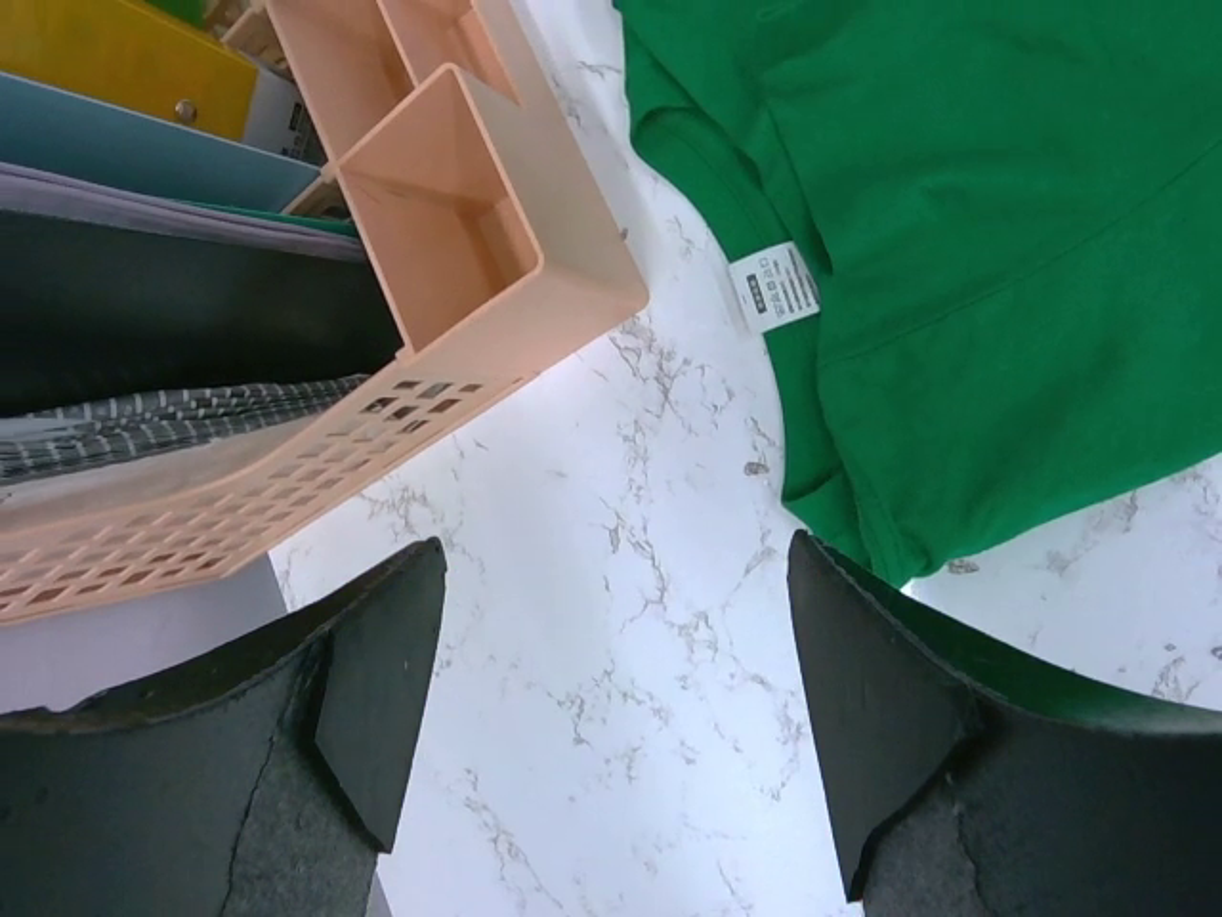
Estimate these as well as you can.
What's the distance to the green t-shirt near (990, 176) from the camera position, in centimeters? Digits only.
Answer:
25.0
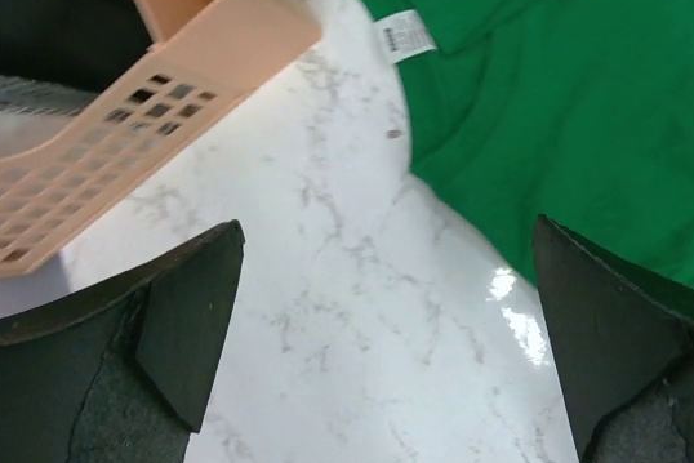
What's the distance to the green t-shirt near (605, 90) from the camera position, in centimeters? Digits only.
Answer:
27.2
